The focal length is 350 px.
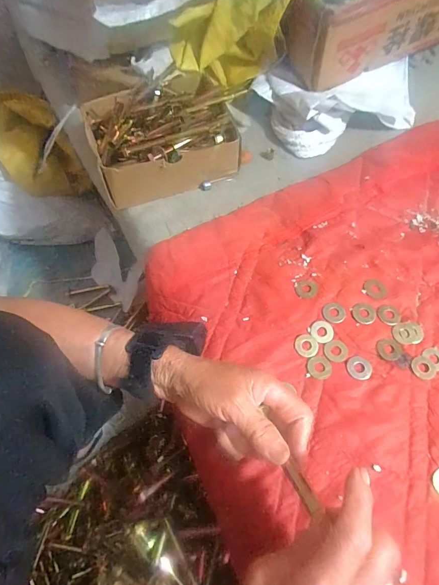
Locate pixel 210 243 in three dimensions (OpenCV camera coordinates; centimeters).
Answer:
(-1.1, -6.0, 43.4)

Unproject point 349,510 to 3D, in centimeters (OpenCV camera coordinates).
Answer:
(7.7, 13.0, 20.4)

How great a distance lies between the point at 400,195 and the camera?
1.470 feet

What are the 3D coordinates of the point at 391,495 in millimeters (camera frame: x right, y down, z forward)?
(151, 180, 303)

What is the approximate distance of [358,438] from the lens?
320 mm

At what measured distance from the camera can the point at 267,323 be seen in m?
0.38

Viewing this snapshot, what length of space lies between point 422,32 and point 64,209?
0.79 meters

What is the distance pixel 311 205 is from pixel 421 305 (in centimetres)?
17.5

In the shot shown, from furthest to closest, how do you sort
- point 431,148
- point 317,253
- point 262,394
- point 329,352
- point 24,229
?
point 24,229 → point 431,148 → point 317,253 → point 329,352 → point 262,394

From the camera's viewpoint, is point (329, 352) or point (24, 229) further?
point (24, 229)

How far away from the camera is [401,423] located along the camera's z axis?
32.6cm

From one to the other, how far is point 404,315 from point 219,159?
0.952 feet

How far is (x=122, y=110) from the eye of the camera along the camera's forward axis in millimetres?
440

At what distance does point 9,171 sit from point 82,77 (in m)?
0.46

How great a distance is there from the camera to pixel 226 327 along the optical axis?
384 millimetres

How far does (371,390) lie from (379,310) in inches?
3.52

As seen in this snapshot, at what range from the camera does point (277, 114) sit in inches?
20.86

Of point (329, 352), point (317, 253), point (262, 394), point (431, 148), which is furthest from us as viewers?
point (431, 148)

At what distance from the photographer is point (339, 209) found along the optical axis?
44.2cm

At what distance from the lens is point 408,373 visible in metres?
0.35

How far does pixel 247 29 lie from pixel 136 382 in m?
0.48

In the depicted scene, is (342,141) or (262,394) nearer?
(262,394)
